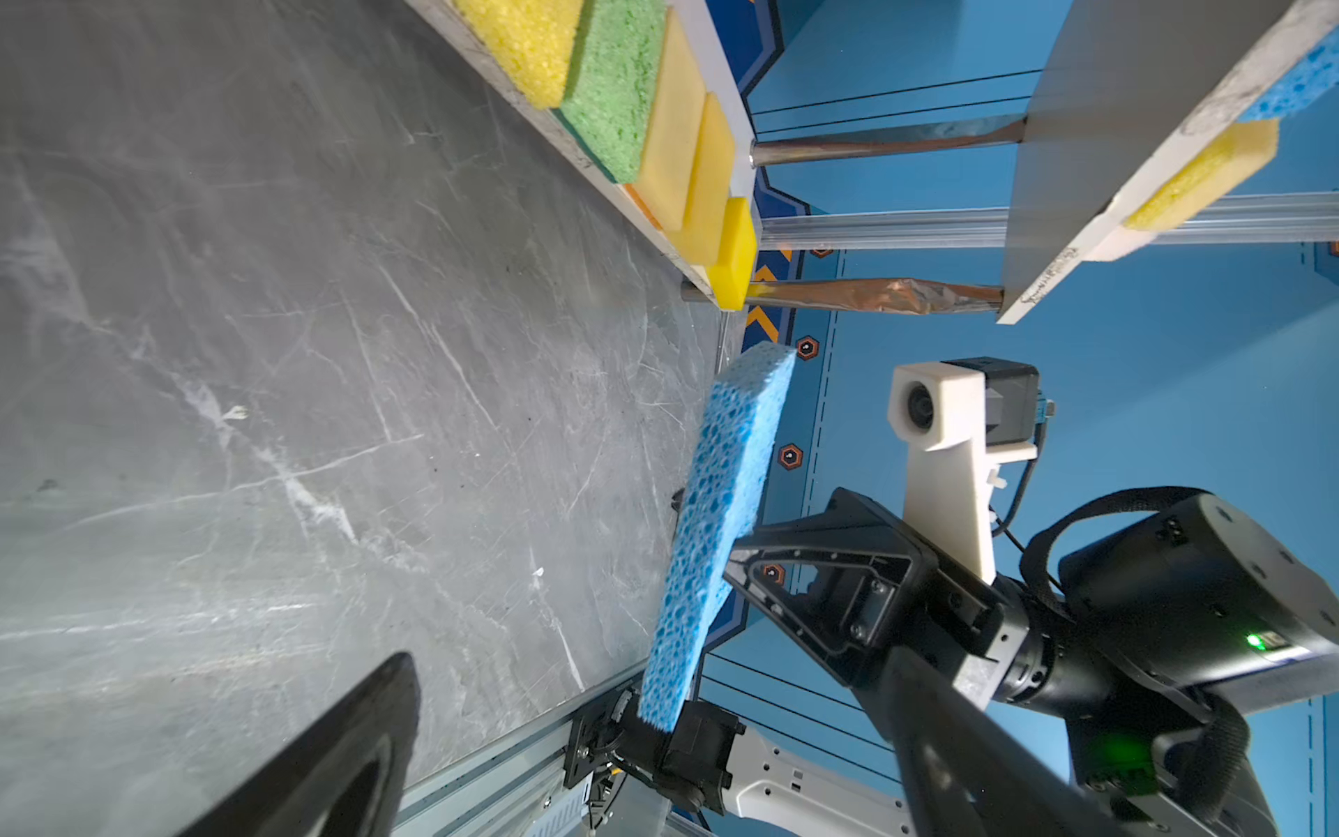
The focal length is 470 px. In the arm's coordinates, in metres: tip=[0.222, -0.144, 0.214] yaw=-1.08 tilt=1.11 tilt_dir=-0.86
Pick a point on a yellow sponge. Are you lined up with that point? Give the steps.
Yellow sponge: at (681, 88)
Spot straight below the gripper: (171, 484)
Offset right in the picture ≈ 0.281 m
Offset up in the picture ≈ 0.191 m
Picture right, in the arm's axes = (cos(yaw), sin(yaw)) = (cos(-1.08), sin(-1.08)) = (0.471, -0.882)
Picture up, in the arm's axes = (-sin(yaw), cos(yaw)) = (0.882, 0.471)
Move = offset right × picture right + offset up × picture up = 0.281 × (0.471, -0.882) + 0.191 × (0.882, 0.471) = (0.301, -0.158) m
Goal = tip + move = (0.222, -0.144) + (0.301, -0.158) = (0.523, -0.302) m
Length of the move = √(0.301² + (-0.158)²) = 0.340 m
Lined up (within 0.02 m)? 0.340 ≥ 0.02, so no
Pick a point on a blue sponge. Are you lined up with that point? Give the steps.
Blue sponge: at (746, 402)
Spot straight below the gripper: (171, 484)
Offset right in the picture ≈ 0.053 m
Offset up in the picture ≈ 0.042 m
Picture right, in the arm's axes = (cos(yaw), sin(yaw)) = (cos(-1.08), sin(-1.08)) = (0.471, -0.882)
Picture up, in the arm's axes = (-sin(yaw), cos(yaw)) = (0.882, 0.471)
Move = offset right × picture right + offset up × picture up = 0.053 × (0.471, -0.882) + 0.042 × (0.882, 0.471) = (0.062, -0.027) m
Goal = tip + move = (0.222, -0.144) + (0.062, -0.027) = (0.284, -0.171) m
Length of the move = √(0.062² + (-0.027)²) = 0.068 m
Lined up (within 0.02 m)? 0.068 ≥ 0.02, so no
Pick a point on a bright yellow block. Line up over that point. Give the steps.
Bright yellow block: at (694, 239)
Spot straight below the gripper: (171, 484)
Offset right in the picture ≈ 0.312 m
Offset up in the picture ≈ 0.098 m
Picture right, in the arm's axes = (cos(yaw), sin(yaw)) = (cos(-1.08), sin(-1.08)) = (0.471, -0.882)
Picture up, in the arm's axes = (-sin(yaw), cos(yaw)) = (0.882, 0.471)
Move = offset right × picture right + offset up × picture up = 0.312 × (0.471, -0.882) + 0.098 × (0.882, 0.471) = (0.233, -0.229) m
Goal = tip + move = (0.222, -0.144) + (0.233, -0.229) = (0.455, -0.373) m
Length of the move = √(0.233² + (-0.229)²) = 0.327 m
Lined up to begin with (within 0.02 m)? 0.327 ≥ 0.02, so no
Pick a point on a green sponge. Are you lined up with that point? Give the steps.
Green sponge: at (621, 33)
Spot straight below the gripper: (171, 484)
Offset right in the picture ≈ 0.203 m
Offset up in the picture ≈ 0.195 m
Picture right, in the arm's axes = (cos(yaw), sin(yaw)) = (cos(-1.08), sin(-1.08)) = (0.471, -0.882)
Picture up, in the arm's axes = (-sin(yaw), cos(yaw)) = (0.882, 0.471)
Move = offset right × picture right + offset up × picture up = 0.203 × (0.471, -0.882) + 0.195 × (0.882, 0.471) = (0.268, -0.087) m
Goal = tip + move = (0.222, -0.144) + (0.268, -0.087) = (0.490, -0.231) m
Length of the move = √(0.268² + (-0.087)²) = 0.282 m
Lined up (within 0.02 m)? 0.282 ≥ 0.02, so no
